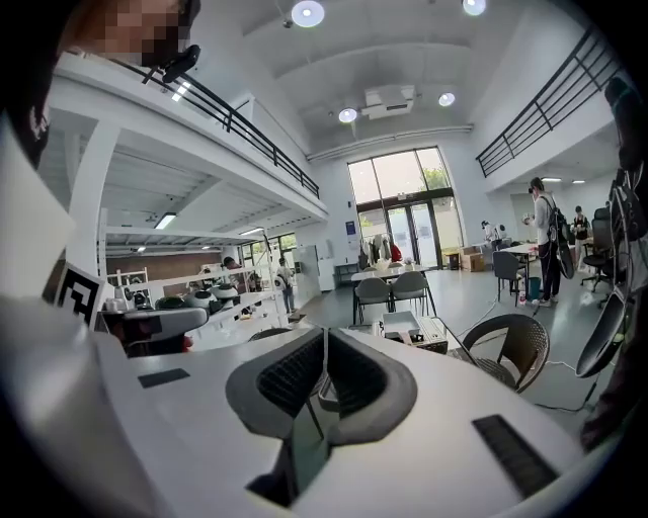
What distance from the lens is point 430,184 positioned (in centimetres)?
444.2

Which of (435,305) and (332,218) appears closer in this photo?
(435,305)

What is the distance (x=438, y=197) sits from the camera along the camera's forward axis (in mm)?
4387

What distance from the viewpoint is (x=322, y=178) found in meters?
5.608

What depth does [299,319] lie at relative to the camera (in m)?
3.240

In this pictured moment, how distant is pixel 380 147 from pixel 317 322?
19.680 ft

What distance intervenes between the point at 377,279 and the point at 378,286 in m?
0.106

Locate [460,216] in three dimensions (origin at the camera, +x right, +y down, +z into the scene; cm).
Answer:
(451.7, -128.7, 404.5)

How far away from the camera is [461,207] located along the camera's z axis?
3910 mm

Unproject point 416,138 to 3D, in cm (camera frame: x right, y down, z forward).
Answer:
(335.9, -423.9, 428.4)

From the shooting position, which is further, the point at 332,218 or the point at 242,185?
the point at 332,218

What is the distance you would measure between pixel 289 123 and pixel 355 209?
143.11 inches

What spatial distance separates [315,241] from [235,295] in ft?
13.798

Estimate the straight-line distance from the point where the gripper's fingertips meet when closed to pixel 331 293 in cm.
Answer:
476.0

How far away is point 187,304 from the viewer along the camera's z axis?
1.241 meters

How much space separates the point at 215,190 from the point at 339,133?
508.5cm

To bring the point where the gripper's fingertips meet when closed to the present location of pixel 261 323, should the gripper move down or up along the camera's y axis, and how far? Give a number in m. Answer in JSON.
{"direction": "down", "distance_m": 0.927}

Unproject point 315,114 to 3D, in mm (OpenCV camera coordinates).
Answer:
(-293, -4761, 4156)

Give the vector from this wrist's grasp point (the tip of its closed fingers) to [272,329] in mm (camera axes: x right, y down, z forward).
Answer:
(-396, 536, 1004)

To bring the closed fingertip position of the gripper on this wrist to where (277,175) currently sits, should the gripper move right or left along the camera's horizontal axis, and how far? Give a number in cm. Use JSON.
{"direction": "left", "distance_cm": 84.0}

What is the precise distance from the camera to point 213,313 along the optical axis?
1.356m

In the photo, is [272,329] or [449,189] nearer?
[272,329]

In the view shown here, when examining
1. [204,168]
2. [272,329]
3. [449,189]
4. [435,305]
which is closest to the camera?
[272,329]

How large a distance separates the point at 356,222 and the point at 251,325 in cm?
448.0

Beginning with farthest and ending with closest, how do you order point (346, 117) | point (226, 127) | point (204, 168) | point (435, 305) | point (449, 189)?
point (449, 189)
point (346, 117)
point (435, 305)
point (226, 127)
point (204, 168)

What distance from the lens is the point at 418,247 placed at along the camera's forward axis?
4710 millimetres

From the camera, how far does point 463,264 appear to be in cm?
384.7
